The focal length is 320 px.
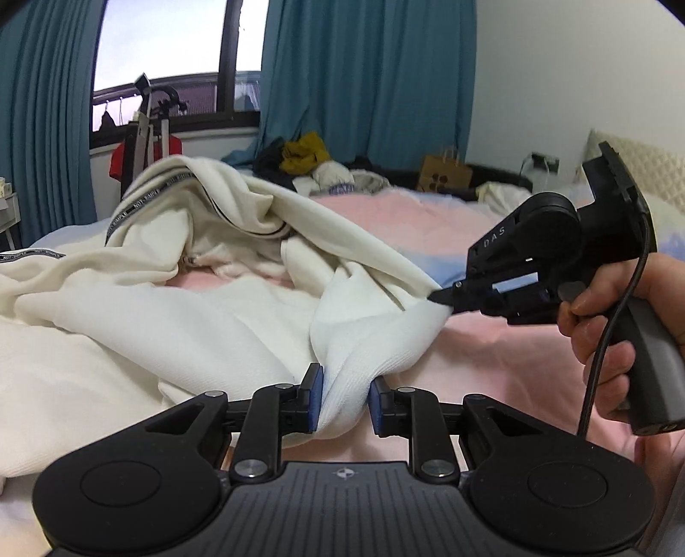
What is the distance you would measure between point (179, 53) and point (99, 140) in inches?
27.36

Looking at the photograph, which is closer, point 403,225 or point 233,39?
point 403,225

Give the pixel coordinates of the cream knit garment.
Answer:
(214, 307)

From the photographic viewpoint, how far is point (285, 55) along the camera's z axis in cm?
131.2

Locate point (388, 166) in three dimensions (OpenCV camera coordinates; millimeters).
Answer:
(267, -840, 1891)

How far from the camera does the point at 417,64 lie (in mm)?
1605

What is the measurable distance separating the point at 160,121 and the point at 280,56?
0.708 meters

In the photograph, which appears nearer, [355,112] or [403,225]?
[403,225]

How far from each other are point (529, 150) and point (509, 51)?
2.348ft

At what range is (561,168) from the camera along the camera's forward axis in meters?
1.338

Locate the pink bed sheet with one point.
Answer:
[492,356]

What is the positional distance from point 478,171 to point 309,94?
3.532ft

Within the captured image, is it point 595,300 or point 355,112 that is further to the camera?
point 355,112

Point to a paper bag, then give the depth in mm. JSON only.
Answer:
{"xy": [446, 173], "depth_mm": 1723}

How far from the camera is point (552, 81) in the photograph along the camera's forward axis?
1187 millimetres

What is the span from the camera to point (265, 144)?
1472 mm

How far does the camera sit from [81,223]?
1293 mm

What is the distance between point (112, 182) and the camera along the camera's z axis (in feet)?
4.440

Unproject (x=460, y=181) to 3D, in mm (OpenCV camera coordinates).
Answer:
(675, -700, 1712)

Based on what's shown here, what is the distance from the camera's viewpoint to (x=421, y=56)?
5.198 feet
